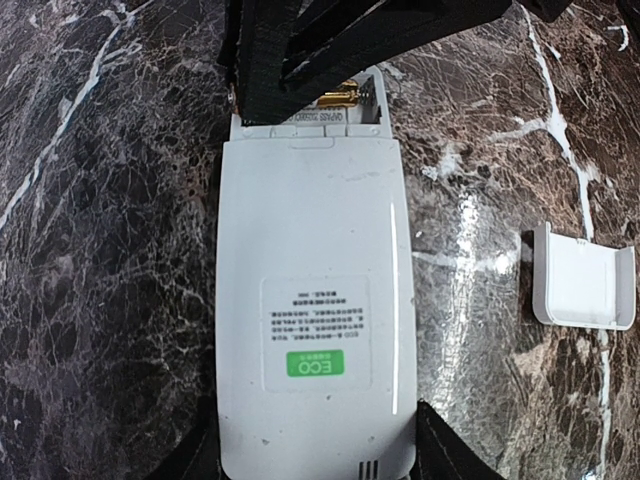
Which is at a greater distance from the camera, the spot at pixel 565,26 or the spot at pixel 78,257?
The farther one is the spot at pixel 565,26.

Order the spot at pixel 528,305 and the spot at pixel 254,438 by distance to the camera: which is closest?
The spot at pixel 254,438 is the nearer one.

Taking depth into account, what's the distance between the spot at pixel 162,210 and the spot at pixel 271,99?
Around 5.4 centimeters.

the depth at the spot at pixel 83,408?
9.4 centimeters or so.

I'd like the distance from the camera to the spot at pixel 271,99.
I'd estimate 9.2 centimeters.

Find the depth of the spot at pixel 162,210.
About 11.1 centimeters.

